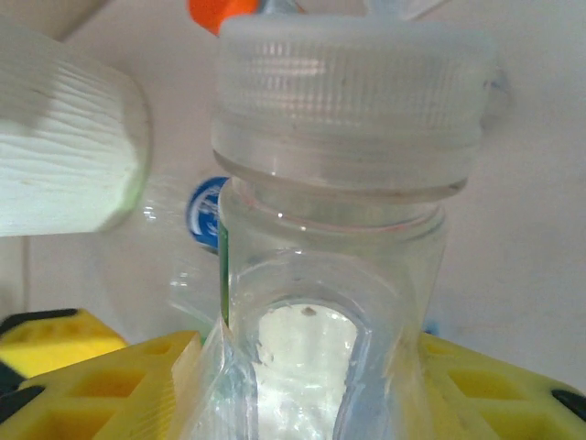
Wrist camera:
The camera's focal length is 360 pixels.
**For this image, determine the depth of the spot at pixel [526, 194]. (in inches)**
8.6in

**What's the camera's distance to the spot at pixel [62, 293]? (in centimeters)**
55.1cm

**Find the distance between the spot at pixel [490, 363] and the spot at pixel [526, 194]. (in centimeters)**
18.3cm

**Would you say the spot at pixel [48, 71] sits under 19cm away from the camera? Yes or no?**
no

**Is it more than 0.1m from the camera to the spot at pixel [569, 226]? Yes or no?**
yes

